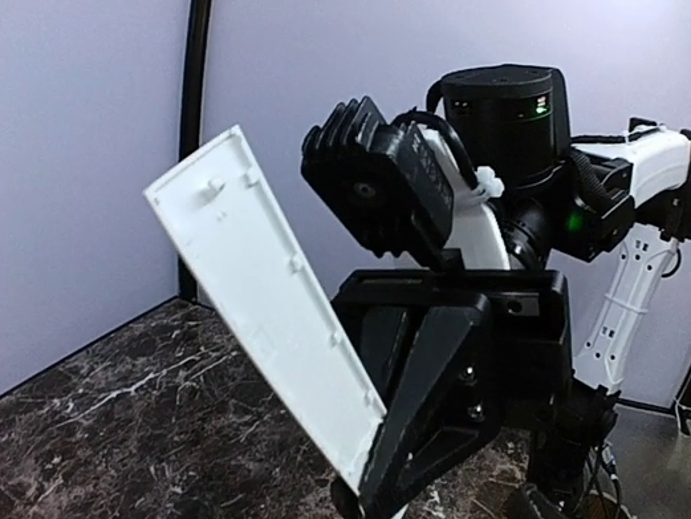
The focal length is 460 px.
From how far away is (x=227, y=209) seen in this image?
93 millimetres

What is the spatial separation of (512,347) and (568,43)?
1.963 ft

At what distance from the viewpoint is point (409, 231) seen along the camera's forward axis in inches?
5.74

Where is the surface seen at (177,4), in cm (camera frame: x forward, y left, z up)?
(73.3, 32.1, 48.4)

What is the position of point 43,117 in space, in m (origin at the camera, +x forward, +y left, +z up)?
(0.550, 0.447, 0.212)

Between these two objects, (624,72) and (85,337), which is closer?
(624,72)

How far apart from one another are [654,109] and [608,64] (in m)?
0.10

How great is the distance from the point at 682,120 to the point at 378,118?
661 mm

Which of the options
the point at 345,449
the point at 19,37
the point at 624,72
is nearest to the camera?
the point at 345,449

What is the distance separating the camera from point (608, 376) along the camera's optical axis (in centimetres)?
44.4

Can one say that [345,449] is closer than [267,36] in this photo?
Yes

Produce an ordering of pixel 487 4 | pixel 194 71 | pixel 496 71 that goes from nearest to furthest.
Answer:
pixel 496 71, pixel 487 4, pixel 194 71

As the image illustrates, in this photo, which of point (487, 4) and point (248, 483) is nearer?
point (248, 483)

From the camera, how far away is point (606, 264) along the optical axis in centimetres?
66.0

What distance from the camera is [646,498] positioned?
0.46 metres

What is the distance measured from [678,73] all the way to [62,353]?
1082 millimetres

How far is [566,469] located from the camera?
0.49 meters

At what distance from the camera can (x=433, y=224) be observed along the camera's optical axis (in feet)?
0.47

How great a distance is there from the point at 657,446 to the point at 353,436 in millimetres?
688

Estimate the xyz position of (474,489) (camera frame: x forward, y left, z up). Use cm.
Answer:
(49.3, -15.7, -28.0)

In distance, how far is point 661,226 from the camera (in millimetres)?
407

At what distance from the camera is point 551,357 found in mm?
166

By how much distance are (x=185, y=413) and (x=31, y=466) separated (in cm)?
22.6
